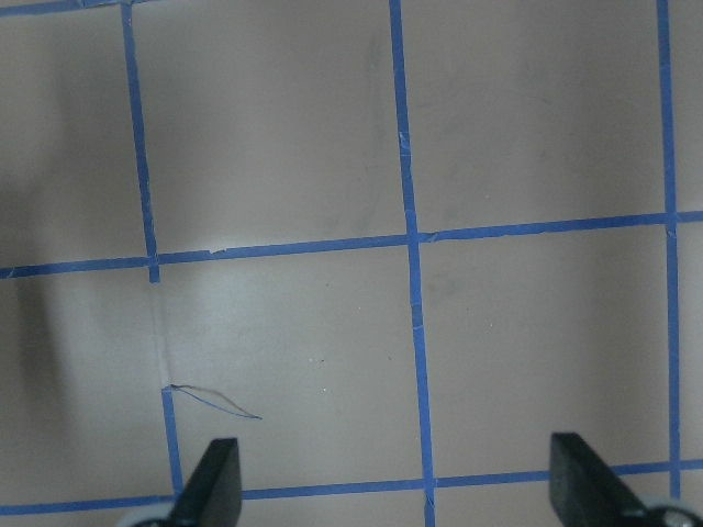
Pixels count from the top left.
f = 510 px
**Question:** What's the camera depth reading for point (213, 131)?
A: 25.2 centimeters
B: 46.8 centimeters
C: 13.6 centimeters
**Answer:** B

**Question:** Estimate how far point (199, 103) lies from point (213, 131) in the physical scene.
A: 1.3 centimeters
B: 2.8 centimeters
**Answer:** B

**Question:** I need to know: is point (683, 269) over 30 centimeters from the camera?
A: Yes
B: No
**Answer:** A

